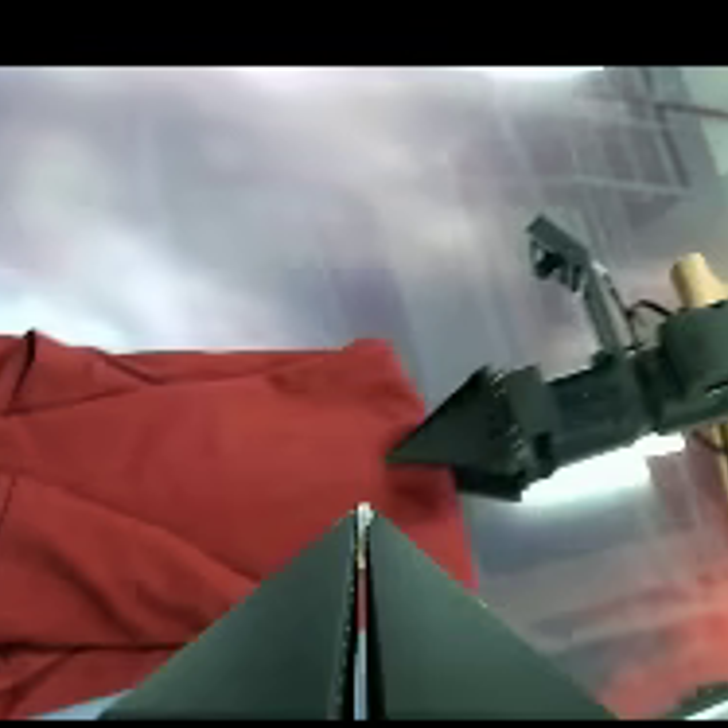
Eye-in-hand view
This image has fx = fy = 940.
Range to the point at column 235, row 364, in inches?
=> Approximately 23.0 in
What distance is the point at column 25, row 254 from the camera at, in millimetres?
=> Approximately 546 mm
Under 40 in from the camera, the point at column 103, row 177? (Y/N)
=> Y
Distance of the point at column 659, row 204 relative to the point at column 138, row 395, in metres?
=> Approximately 0.586 m
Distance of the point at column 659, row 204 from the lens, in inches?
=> Approximately 35.7 in
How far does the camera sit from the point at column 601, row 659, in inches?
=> Approximately 26.5 in
